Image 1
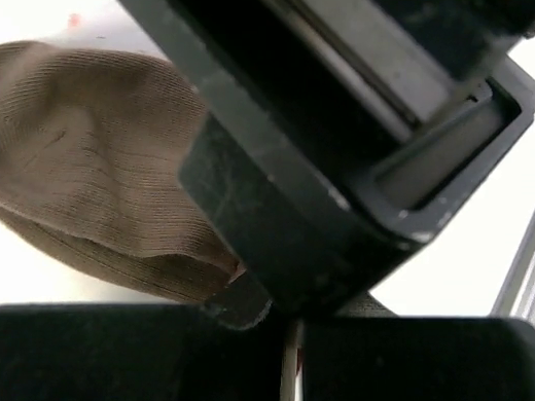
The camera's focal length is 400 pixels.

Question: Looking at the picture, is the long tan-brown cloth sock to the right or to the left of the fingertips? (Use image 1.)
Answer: Left.

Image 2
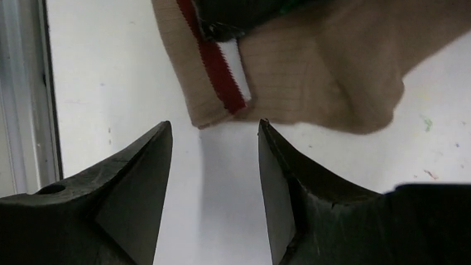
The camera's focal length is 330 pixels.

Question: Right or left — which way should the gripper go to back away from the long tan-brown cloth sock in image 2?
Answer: Left.

